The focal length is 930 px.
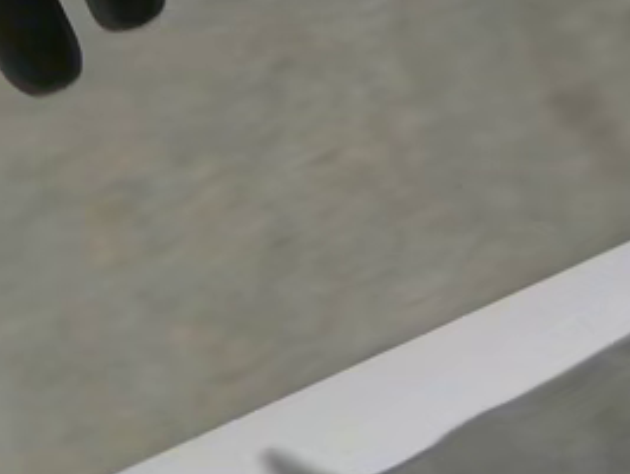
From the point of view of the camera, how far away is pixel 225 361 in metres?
0.637

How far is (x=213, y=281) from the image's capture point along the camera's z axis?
2.066 feet

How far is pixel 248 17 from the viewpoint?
614mm

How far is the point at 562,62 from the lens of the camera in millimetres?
650

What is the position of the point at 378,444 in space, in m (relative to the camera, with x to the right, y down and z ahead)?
(0.035, 0.111, 0.490)

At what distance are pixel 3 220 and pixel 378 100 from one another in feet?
0.840

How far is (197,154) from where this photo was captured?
0.619 meters

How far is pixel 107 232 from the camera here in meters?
0.616

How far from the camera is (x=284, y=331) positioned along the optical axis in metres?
0.641

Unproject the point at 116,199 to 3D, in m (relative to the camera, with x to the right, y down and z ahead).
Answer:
(-0.127, -0.024, 0.614)

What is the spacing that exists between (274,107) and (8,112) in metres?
0.167

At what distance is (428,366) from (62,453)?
0.252 metres

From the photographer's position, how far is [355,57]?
62.7cm

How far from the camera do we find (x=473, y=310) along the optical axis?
0.659 meters

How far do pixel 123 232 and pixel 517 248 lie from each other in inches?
10.80

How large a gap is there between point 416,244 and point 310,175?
8.9 centimetres

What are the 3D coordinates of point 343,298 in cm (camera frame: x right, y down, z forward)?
(2.1, 4.3, 64.5)

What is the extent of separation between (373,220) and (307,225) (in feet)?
0.151
